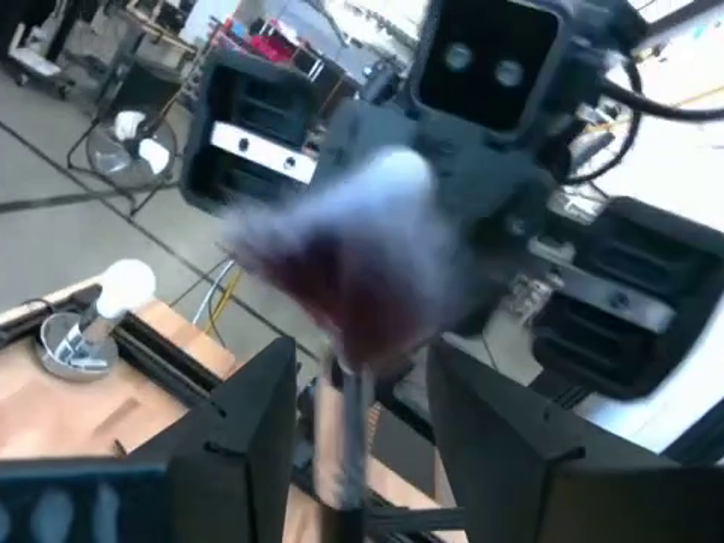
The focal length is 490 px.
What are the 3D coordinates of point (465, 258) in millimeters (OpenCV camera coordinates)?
(30, -4, 149)

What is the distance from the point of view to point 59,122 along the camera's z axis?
339.8cm

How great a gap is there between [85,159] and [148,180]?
0.46 metres

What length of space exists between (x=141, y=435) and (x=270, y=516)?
55.2 cm

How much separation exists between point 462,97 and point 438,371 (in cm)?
10.4

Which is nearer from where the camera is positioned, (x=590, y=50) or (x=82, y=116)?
(x=590, y=50)

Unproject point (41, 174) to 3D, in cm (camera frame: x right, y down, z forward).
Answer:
(-188.2, -57.2, 271.3)

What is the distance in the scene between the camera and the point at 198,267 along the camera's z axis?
302.4 cm

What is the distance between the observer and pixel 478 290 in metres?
0.15

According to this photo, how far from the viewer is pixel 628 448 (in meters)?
0.07

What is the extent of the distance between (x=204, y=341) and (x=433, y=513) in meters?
0.43

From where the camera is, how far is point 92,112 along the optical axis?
3.87 meters

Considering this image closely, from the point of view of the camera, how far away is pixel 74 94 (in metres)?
3.90

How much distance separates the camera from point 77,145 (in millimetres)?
3112

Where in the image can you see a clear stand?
(103, 308)

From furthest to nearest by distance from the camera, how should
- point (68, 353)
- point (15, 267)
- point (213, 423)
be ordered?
point (15, 267) → point (68, 353) → point (213, 423)

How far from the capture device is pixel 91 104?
3.98m
